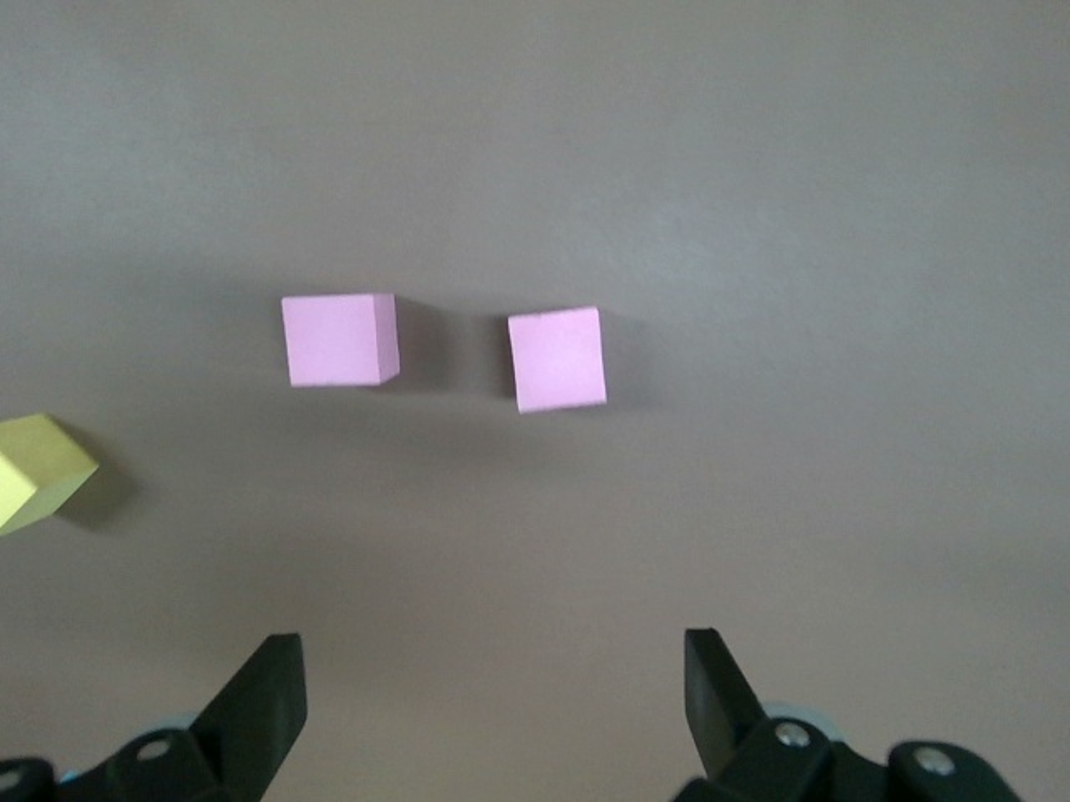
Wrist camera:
With the photo rotated by one half turn, is the light purple block located at (340,335) to the left or right of the green block located at (45,466)?
a: left
b: right
Answer: a: left
Sweeping upward from the bottom border of the picture, would the light purple block located at (340,335) be reached before the green block located at (45,466)?
a: yes
b: no
Answer: b: no
For the longest reach from an image edge to the light purple block located at (340,335), should the arm enter from the right or left edge?
a: right
b: left
Answer: a: right
If you kept only the pixel columns with index above width / 2, would the green block located at (45,466) still be visible?
a: no
b: yes
Answer: a: no
